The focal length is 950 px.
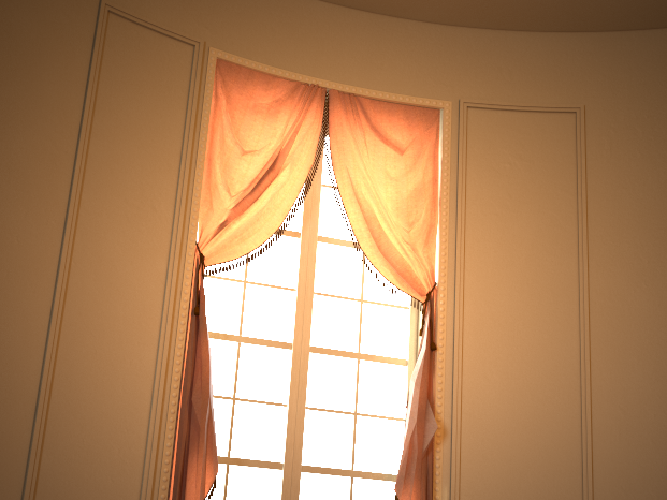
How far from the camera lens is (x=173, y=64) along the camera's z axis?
4.89 m

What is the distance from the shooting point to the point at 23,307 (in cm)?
409

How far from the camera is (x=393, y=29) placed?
5511 mm

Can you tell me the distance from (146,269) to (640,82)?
2.95m

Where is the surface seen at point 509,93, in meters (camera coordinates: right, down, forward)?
(1.00, -0.88, 5.46)

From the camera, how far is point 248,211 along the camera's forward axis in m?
4.86

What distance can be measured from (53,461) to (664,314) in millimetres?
3093

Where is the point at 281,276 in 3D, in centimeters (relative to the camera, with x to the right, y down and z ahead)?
(-27, 14, 506)

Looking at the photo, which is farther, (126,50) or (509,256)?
(509,256)

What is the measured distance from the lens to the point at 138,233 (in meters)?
4.53

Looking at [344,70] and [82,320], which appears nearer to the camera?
[82,320]

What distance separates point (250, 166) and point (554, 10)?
1944 millimetres

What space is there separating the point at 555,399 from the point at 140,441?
6.87 feet

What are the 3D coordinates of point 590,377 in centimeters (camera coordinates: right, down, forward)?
(132, 65, 487)

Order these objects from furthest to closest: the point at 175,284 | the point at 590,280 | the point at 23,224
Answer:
the point at 590,280
the point at 175,284
the point at 23,224

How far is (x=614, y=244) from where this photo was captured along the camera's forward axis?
510cm

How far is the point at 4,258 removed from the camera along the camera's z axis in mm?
4079

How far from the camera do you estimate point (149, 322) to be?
444 cm

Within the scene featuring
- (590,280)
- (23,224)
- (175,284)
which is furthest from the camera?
(590,280)

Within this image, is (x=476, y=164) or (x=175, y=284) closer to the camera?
(x=175, y=284)

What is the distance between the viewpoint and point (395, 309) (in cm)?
521

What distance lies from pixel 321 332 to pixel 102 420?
1316mm

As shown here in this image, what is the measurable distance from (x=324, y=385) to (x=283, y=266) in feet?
2.20
